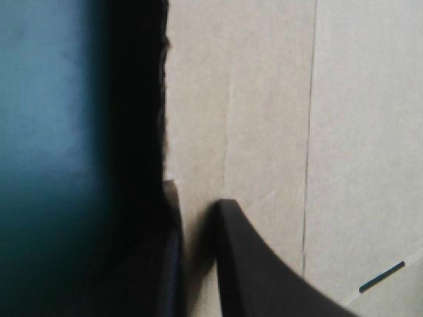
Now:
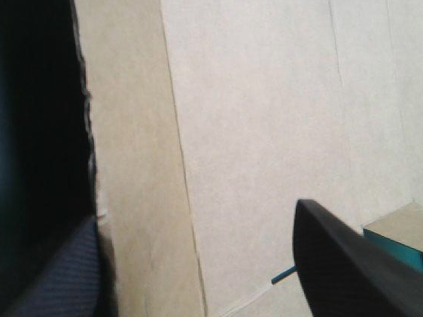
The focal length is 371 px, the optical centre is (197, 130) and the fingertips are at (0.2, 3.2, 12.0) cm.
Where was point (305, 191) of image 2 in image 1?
[400, 194]
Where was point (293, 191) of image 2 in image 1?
[392, 194]
